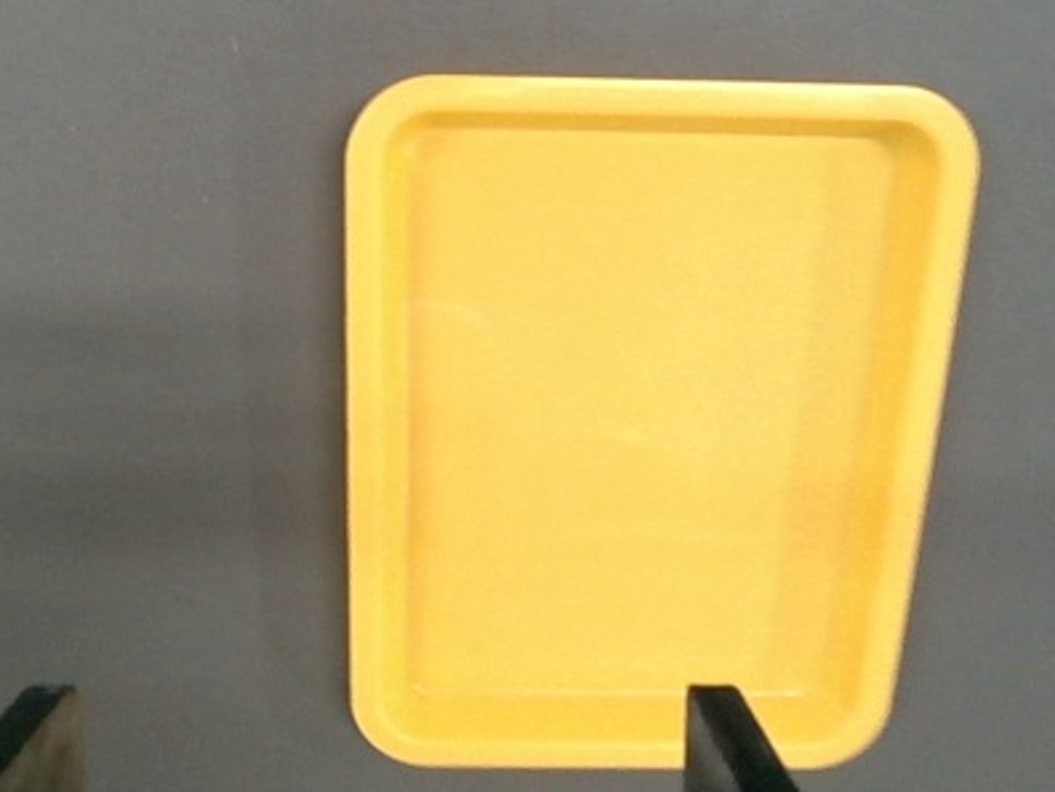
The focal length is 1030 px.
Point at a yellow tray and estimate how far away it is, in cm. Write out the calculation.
Location: (651, 313)
Edge pixels: (349, 419), (936, 426)
Size in pixels = √((936 - 349)² + (426 - 419)²) = 587 px
True size ≈ 26.7 cm
Depth = focal length · true size / size in pixels = 1030 · 26.7 / 587 = 46.9 cm
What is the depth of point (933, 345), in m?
0.458
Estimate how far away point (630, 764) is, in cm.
52.4
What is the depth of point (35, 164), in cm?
46.3
